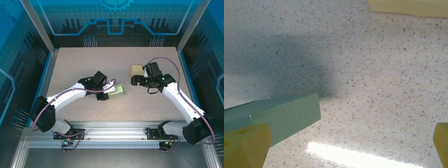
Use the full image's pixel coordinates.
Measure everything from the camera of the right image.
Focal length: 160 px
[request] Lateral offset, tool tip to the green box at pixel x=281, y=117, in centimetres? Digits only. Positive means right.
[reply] -7.7
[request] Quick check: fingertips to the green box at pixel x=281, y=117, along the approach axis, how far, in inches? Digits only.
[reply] 2.8
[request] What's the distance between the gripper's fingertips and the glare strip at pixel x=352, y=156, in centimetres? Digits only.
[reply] 21.2
